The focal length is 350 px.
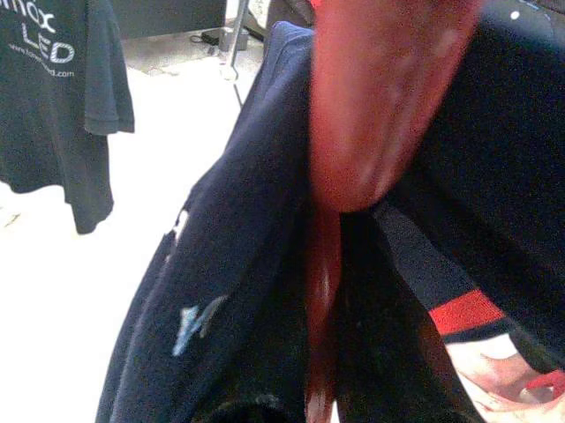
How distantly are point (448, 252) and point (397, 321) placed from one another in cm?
2.3

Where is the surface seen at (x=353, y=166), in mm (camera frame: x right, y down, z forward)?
(12, -8, 59)

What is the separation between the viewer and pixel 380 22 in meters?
0.064

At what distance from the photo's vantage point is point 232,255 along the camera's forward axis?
2.27 inches

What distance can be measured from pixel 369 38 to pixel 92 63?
0.636 meters

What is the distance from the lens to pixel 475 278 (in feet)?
0.236

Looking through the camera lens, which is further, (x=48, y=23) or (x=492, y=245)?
(x=48, y=23)

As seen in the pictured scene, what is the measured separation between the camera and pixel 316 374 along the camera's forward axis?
6.6 cm

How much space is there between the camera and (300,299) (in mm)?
63

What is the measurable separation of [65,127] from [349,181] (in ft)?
2.324

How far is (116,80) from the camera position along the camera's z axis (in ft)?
1.977

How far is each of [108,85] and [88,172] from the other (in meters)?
0.205

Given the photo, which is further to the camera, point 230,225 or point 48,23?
point 48,23

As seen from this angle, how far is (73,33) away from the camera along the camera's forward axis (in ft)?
1.801

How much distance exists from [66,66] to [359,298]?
67.3 cm

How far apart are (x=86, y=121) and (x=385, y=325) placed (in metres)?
0.678

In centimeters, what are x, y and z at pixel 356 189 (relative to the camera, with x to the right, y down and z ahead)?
(1.3, -0.4, 6.2)

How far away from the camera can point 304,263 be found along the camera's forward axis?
0.066 m

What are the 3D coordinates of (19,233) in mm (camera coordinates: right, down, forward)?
(-655, 49, 872)

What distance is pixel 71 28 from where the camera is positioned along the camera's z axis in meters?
0.544
